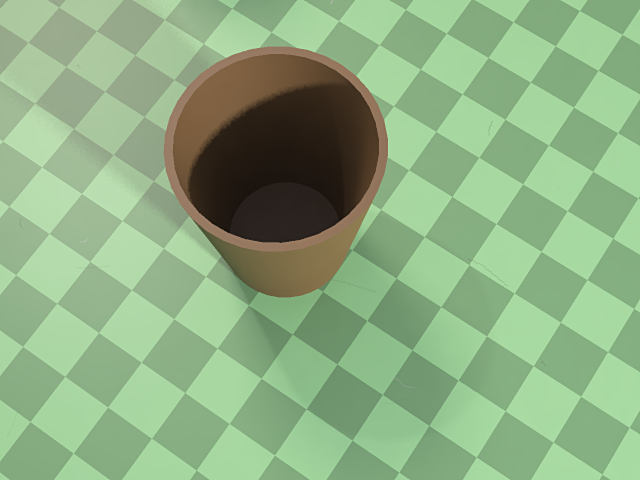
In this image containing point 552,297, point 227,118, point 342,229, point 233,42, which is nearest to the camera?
point 342,229

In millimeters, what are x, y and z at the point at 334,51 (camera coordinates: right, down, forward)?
(6, -84, 459)

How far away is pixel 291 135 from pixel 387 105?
0.066m

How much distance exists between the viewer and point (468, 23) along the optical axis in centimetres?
46.4

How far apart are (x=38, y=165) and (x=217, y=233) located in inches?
5.61

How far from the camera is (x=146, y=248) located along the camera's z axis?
1.409 ft

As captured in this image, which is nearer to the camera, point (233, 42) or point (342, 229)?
point (342, 229)

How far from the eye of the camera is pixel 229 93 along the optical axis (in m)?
0.367

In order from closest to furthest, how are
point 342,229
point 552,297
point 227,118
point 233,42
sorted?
1. point 342,229
2. point 227,118
3. point 552,297
4. point 233,42

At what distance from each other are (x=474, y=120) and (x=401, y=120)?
0.104 feet

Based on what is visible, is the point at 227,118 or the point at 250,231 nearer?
the point at 227,118

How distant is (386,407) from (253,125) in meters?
0.122

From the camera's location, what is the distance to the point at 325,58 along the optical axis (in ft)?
1.161

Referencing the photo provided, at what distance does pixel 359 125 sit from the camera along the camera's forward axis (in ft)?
1.192

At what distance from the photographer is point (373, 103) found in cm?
34.8

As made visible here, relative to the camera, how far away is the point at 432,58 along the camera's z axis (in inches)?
18.03

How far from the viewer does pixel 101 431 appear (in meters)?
0.405

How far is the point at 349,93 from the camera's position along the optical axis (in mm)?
357

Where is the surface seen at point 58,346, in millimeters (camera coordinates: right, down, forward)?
(-105, 43, 416)

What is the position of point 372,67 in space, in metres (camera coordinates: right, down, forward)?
(0.023, -0.076, 0.457)

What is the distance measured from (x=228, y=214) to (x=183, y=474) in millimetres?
105

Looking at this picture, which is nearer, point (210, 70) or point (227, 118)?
point (210, 70)

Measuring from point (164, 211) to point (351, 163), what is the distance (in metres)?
0.092
